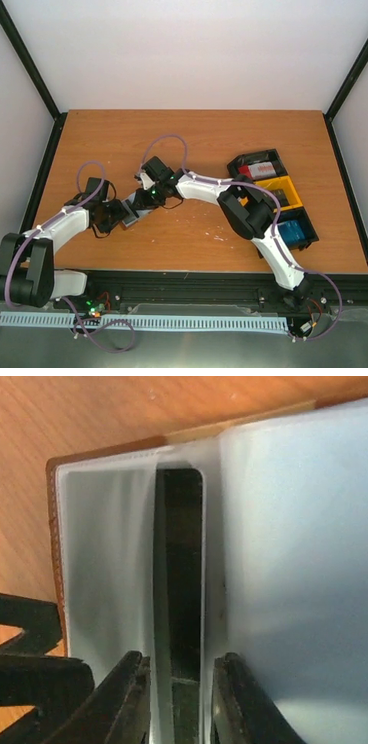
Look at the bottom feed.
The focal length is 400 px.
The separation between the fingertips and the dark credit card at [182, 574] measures 2 centimeters.
